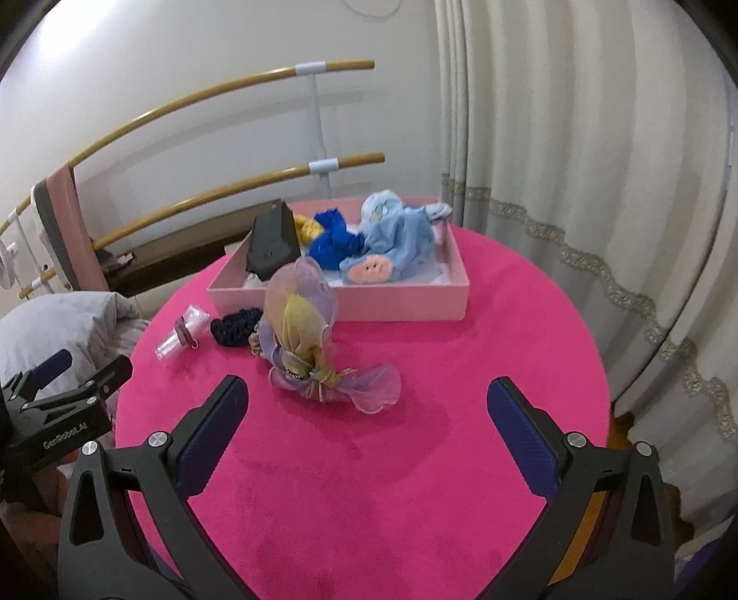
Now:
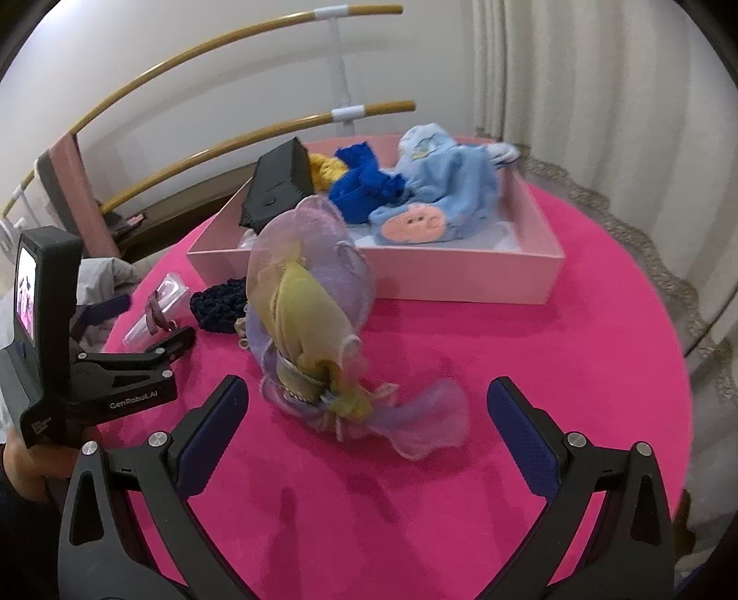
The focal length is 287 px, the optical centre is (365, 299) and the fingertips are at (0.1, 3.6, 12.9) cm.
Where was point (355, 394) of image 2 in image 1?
[330, 368]
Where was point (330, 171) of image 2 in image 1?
[310, 230]
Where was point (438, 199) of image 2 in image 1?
[388, 251]
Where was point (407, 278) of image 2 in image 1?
[363, 307]
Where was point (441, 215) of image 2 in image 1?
[389, 262]
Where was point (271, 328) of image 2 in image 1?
[280, 332]
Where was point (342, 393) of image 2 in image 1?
[322, 368]
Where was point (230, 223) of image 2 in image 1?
[237, 268]
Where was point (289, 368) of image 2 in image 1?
[290, 355]
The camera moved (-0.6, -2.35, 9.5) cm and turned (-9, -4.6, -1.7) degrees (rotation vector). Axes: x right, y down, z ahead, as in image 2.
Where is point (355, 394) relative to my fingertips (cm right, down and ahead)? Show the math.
In image 1: (330, 368)
Lens distortion: small
With the camera's turn undone = (330, 368) rotated by (9, 4.6, 1.7) degrees = (353, 321)
Parallax in y = 321 - 394 = -73 px
Pixels from centre = 321 - 299 = 22 px
Depth = (focal length × move down - pixels from centre × move ahead) / parallax = (287 × (-2.35) - 22 × 9.5) / (-73) = (-674.45 - 209) / (-73) = -883.45 / (-73) = 12.1 cm
Right of the camera ≈ -0.5 cm
Down from the camera ≈ 4.2 cm
Offset = (right, down, depth) - fingertips = (-0.5, 4.2, 12.1) - (0.1, 3.6, 12.9) = (-0.6, 0.6, -0.8) cm
Is that point where the fingertips would close? yes
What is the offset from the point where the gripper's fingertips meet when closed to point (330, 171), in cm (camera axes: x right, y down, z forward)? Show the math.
In image 1: (310, 230)
Lens distortion: small
With the camera's turn undone = (310, 230) rotated by (9, 4.6, 1.7) degrees = (334, 180)
Parallax in y = 180 - 171 = 9 px, too small to triangulate
Depth by eye ≈ 28.6 cm
Right of the camera ≈ -3.8 cm
Down from the camera ≈ -13.8 cm
Offset = (right, down, depth) - fingertips = (-3.8, -13.8, 28.6) - (0.1, 3.6, 12.9) = (-3.9, -17.4, 15.7) cm
Is that point where the fingertips would close? no
